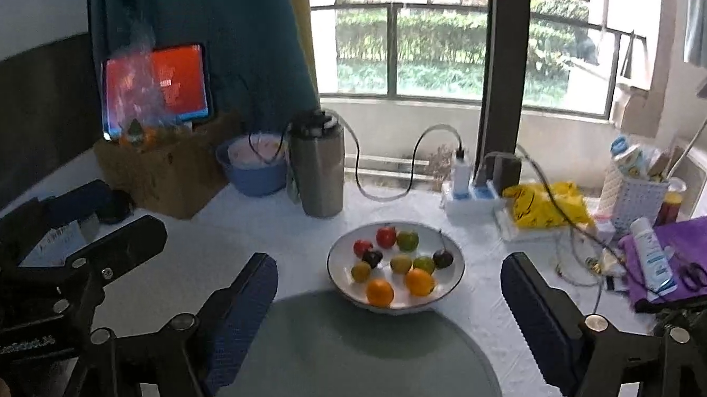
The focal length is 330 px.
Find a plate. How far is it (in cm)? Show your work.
Location: (341, 258)
Edge pixels: (329, 276), (463, 259)
Apparent size = sqrt((463 - 329)**2 + (276 - 259)**2) = 135 px
Physical size ~ 17.4 cm
Distance = focal length * physical size / apparent size = 330 * 17.4 / 135 = 42.5 cm
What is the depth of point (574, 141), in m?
1.82
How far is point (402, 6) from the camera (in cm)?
183.3
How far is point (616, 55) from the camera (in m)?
1.74
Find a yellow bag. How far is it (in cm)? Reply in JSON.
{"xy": [532, 210], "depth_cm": 46.0}
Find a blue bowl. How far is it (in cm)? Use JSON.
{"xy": [259, 181], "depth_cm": 55.8}
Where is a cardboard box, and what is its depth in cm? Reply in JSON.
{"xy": [174, 179], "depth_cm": 45.7}
